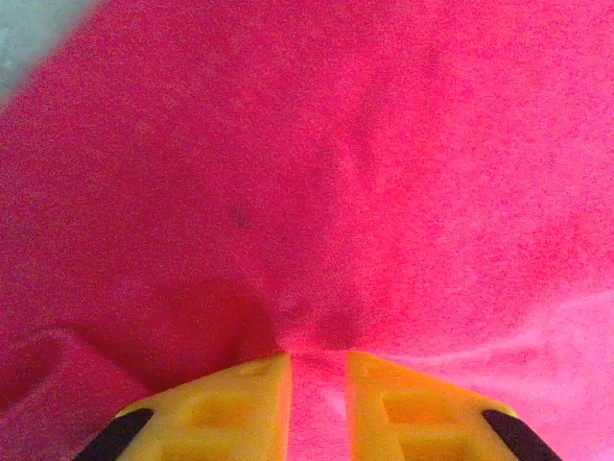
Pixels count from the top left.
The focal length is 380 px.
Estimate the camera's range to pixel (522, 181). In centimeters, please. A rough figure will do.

9 centimeters.

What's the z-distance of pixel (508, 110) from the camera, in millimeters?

82 millimeters.

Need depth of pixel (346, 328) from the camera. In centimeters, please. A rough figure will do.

9 centimeters.

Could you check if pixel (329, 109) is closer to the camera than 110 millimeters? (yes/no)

Yes.

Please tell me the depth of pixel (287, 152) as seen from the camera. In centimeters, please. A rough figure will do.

7 centimeters.

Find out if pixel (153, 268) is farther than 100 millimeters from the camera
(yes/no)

No.

